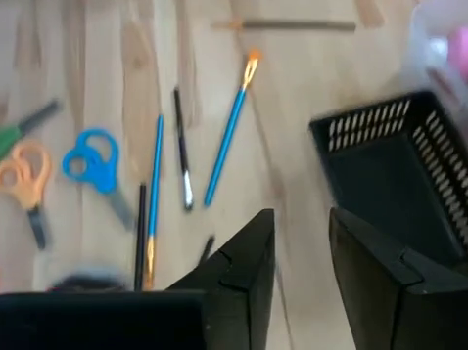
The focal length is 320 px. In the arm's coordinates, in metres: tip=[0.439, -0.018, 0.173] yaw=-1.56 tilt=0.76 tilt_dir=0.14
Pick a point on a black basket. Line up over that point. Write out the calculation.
Black basket: at (404, 179)
Going straight down, the gripper lands at: (317, 276)
Error right in the image ≈ 0.087 m
Error up in the image ≈ 0.088 m
Image right, in the arm's axes = (cos(yaw), sin(yaw)) = (cos(-1.56), sin(-1.56)) = (0.011, -1.000)
Image up, in the arm's axes = (-sin(yaw), cos(yaw)) = (1.000, 0.011)
Move = error right × image right + error up × image up = 0.087 × (0.011, -1.000) + 0.088 × (1.000, 0.011) = (0.089, -0.086) m
Target = tip + move = (0.439, -0.018) + (0.089, -0.086) = (0.528, -0.104) m
Distance to move = √(0.089² + (-0.086)²) = 0.124 m
Already lined up (within 0.02 m)? 0.124 ≥ 0.02, so no
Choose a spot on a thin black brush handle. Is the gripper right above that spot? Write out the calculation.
Thin black brush handle: at (141, 236)
Going straight down, the gripper lands at: (317, 276)
Error right in the image ≈ -0.159 m
Error up in the image ≈ 0.035 m
Image right, in the arm's axes = (cos(yaw), sin(yaw)) = (cos(-1.56), sin(-1.56)) = (0.011, -1.000)
Image up, in the arm's axes = (-sin(yaw), cos(yaw)) = (1.000, 0.011)
Move = error right × image right + error up × image up = -0.159 × (0.011, -1.000) + 0.035 × (1.000, 0.011) = (0.033, 0.159) m
Target = tip + move = (0.439, -0.018) + (0.033, 0.159) = (0.472, 0.141) m
Distance to move = √(0.033² + 0.159²) = 0.162 m
Lined up (within 0.02 m)? 0.162 ≥ 0.02, so no
